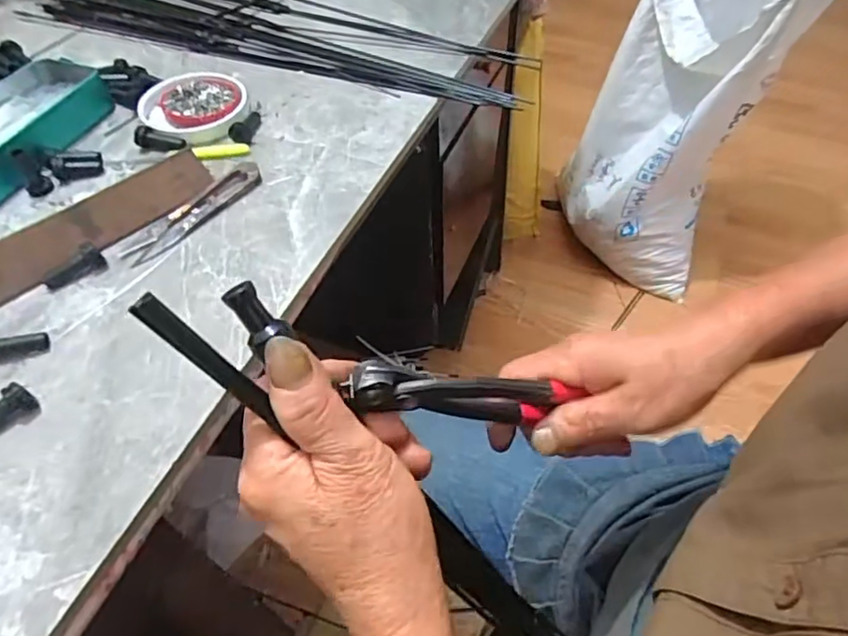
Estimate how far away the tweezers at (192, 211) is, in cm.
44.8
